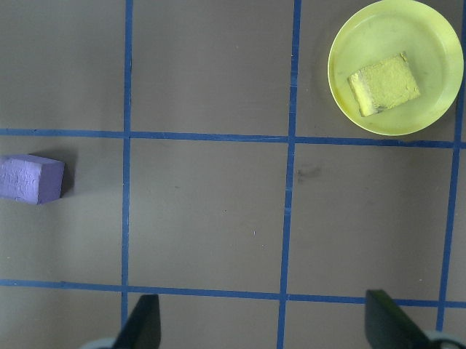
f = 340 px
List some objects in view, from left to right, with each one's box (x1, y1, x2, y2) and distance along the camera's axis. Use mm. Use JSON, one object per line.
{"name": "purple block", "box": [0, 154, 64, 204], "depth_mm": 451}
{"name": "yellow plate", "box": [328, 0, 464, 135], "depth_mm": 468}
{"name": "yellow block", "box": [348, 52, 421, 116], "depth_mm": 415}

